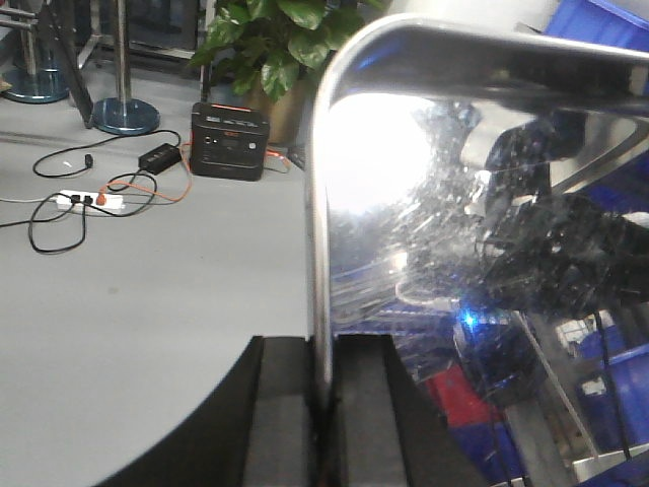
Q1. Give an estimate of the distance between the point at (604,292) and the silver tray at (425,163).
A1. approximately 0.111 m

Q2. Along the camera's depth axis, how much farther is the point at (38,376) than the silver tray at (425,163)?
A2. approximately 1.003 m

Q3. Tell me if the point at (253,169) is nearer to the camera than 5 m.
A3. yes

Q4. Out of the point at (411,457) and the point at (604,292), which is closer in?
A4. the point at (411,457)

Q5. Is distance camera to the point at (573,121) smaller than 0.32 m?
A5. yes

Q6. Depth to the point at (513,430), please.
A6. approximately 0.221 m

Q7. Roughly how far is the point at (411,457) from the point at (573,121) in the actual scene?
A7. approximately 0.166 m

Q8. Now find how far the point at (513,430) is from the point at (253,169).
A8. approximately 1.905 m

